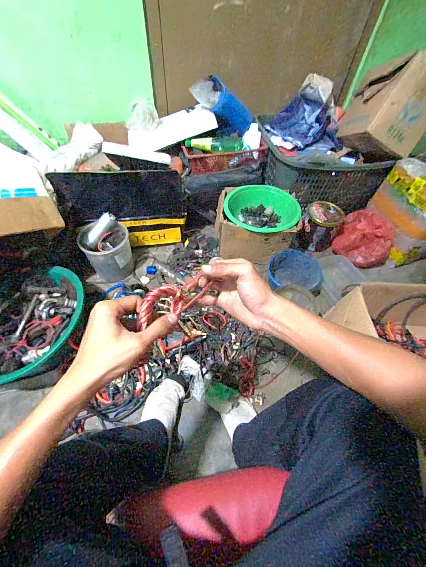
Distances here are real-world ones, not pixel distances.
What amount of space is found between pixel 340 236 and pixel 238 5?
88.1 centimetres

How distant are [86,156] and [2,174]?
361mm

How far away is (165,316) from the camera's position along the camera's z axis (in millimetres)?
316

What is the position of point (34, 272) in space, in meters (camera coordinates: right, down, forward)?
(-0.572, -0.037, 0.823)

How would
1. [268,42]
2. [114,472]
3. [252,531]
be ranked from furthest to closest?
1. [268,42]
2. [114,472]
3. [252,531]

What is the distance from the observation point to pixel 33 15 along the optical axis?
2.536ft

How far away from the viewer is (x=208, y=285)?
14.16 inches

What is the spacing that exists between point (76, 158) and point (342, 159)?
104.0 centimetres

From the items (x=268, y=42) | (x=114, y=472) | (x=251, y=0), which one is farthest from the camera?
(x=268, y=42)

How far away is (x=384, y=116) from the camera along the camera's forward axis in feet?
2.95

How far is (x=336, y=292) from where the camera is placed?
1.05 metres

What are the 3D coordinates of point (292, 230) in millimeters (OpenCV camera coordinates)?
(277, -184, 894)

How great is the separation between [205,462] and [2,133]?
4.084 ft

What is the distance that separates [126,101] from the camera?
98.2cm

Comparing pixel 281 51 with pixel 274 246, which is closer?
pixel 274 246

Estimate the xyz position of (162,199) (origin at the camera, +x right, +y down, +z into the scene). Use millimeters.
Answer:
(-189, -312, 955)

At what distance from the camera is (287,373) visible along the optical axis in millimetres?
797

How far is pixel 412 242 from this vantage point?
3.272 ft

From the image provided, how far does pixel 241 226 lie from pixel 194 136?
0.41 metres

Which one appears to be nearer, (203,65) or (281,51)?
(203,65)

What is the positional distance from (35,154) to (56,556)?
1.12 m

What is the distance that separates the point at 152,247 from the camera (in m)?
1.11
